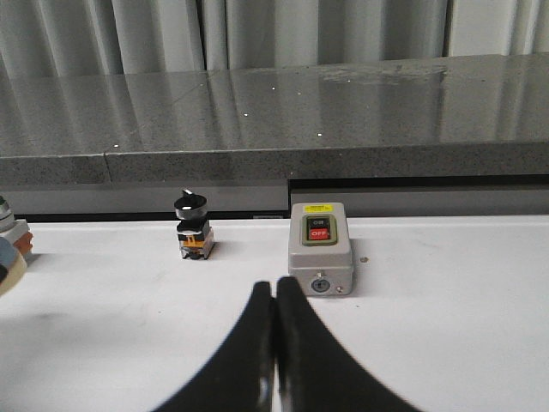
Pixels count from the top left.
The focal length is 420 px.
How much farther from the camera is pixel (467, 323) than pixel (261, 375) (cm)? 28.4 centimeters
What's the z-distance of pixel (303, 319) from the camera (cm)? 8.9 centimeters
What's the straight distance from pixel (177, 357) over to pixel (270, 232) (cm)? 20.2 centimeters
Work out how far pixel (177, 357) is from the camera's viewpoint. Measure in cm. 34.3 centimeters
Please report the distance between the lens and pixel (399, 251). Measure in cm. 45.4 centimeters
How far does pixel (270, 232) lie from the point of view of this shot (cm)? 51.0 centimeters
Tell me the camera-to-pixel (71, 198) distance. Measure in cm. 55.9 centimeters
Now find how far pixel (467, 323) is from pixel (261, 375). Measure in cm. 33.6 centimeters
